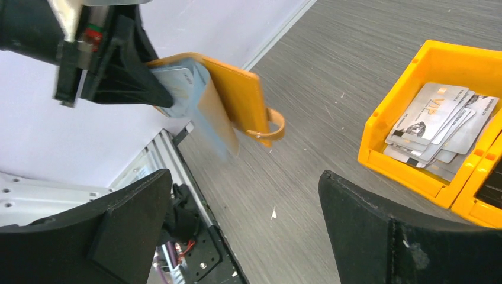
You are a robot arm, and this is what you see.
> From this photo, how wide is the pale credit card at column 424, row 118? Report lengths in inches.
about 2 in
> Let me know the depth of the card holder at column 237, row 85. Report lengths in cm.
about 21 cm
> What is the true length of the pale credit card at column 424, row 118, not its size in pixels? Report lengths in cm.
about 9 cm
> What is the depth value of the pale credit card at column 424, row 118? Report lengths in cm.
about 34 cm
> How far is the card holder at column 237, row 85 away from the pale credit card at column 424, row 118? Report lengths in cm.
about 28 cm
